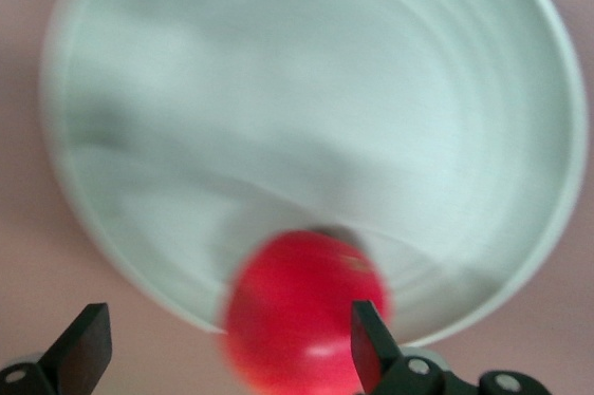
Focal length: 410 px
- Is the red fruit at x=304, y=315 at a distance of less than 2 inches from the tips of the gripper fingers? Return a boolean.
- true
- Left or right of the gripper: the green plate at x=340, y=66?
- right
